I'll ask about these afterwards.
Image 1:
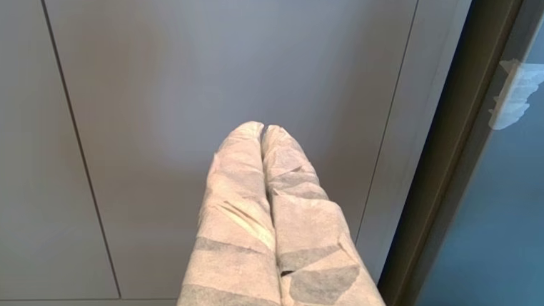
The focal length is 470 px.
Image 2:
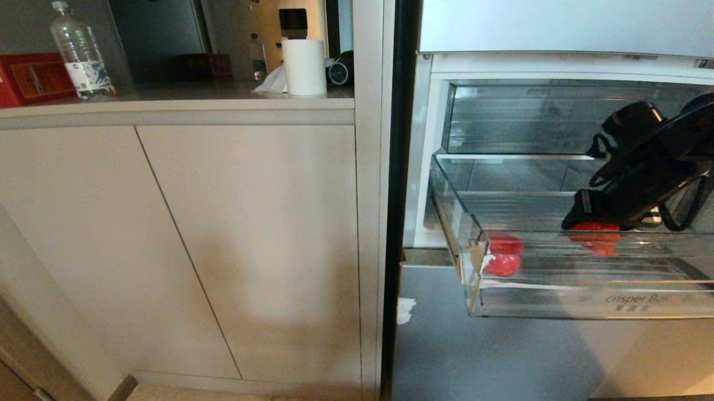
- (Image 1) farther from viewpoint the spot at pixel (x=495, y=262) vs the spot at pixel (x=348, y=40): The spot at pixel (x=495, y=262)
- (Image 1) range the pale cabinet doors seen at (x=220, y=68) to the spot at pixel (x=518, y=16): 34.9cm
